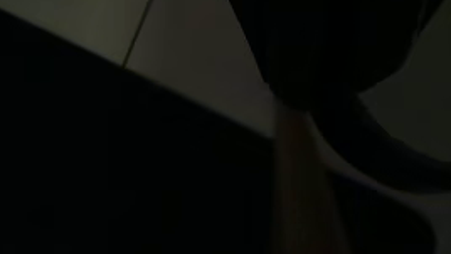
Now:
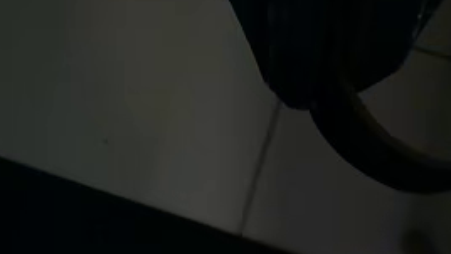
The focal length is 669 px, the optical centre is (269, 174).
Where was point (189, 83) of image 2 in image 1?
out of view
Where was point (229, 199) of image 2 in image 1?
[120, 24]
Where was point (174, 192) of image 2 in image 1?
[66, 13]
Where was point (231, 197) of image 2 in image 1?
[122, 22]
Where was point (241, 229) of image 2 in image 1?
[127, 56]
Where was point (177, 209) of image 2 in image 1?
[68, 31]
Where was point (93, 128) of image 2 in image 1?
out of view
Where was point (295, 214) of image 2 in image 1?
[183, 50]
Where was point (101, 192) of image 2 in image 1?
out of view
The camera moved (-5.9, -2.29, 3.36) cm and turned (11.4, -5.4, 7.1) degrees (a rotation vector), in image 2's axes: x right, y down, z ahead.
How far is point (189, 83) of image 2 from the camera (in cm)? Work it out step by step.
Match in image 1: out of view, so can't triangulate
Estimated depth: about 72.3 cm
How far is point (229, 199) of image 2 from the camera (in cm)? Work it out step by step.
Match in image 1: (120, 24)
Lens distortion: small
Without the rotation = (120, 24) rotated by (-11.4, 5.4, -7.1) degrees = (179, 176)
Parallax in x = 179 - 229 = -50 px
Pixels from centre = 179 - 269 = -90 px
Depth = (focal length * move right - pixels from centre * move ahead) / parallax = (669 * (-5.9) - (-90) * 3.36) / (-50) = (-3947.1 - (-302.4)) / (-50) = -3644.7 / (-50) = 72.9 cm
